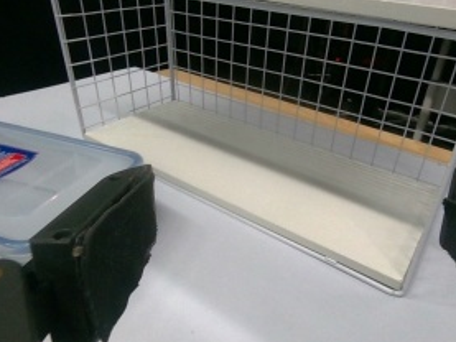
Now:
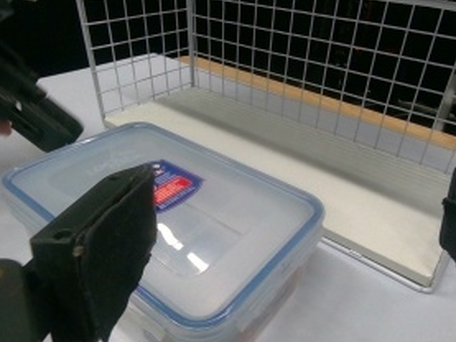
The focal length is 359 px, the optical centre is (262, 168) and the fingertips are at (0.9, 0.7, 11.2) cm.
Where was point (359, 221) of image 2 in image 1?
[333, 228]
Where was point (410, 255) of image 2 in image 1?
[383, 260]
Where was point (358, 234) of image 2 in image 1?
[332, 241]
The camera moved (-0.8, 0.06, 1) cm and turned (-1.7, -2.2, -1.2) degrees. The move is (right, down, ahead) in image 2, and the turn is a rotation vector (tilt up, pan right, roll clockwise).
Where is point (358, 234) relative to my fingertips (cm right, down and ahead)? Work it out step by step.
Same point in image 1: (332, 241)
Lens distortion: small
Without the rotation = (332, 241) rotated by (1.7, 2.2, 1.2) degrees = (345, 232)
Parallax in x = 345 - 358 = -13 px
Pixels from centre = 345 - 262 = 83 px
Depth = (focal length · move right - pixels from centre · move ahead) / parallax = (359 · (-0.8) - 83 · 1) / (-13) = (-287.2 - 83) / (-13) = -370.2 / (-13) = 28.5 cm
Right of the camera = (x - centre x) · depth / focal length = (358 - 262) · 28.5 / 359 = 7.6 cm
Down from the camera = (y - centre y) · depth / focal length = (234 - 168) · 28.5 / 359 = 5.2 cm
Offset = (right, down, depth) - fingertips = (7.6, 5.2, 28.5) - (0.9, 0.7, 11.2) = (6.7, 4.5, 17.3) cm
Would the fingertips close on that exact spot? no
